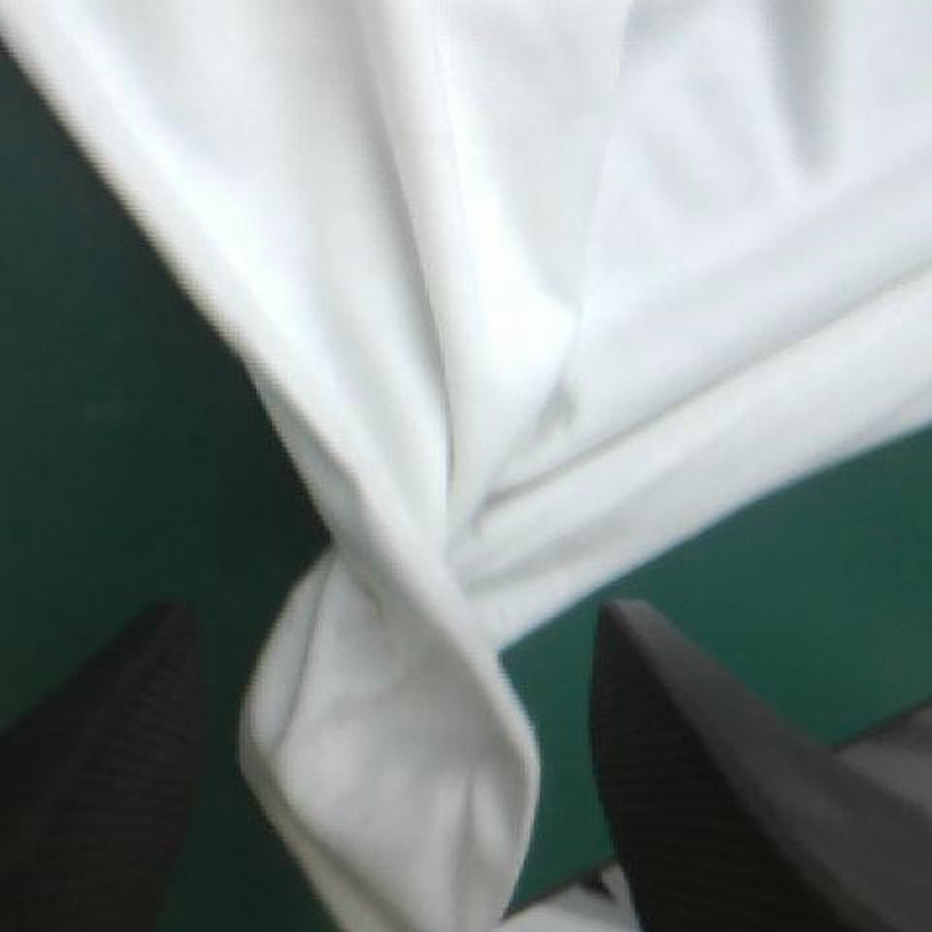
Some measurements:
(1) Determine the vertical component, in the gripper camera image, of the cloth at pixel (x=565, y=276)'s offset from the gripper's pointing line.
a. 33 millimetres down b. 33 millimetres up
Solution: b
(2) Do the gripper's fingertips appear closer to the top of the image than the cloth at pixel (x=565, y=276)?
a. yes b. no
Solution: b
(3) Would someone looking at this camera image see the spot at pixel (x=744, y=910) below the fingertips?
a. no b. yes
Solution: b
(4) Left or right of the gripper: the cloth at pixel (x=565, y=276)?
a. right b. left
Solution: a
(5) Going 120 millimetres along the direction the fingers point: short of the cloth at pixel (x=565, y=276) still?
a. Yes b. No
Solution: b
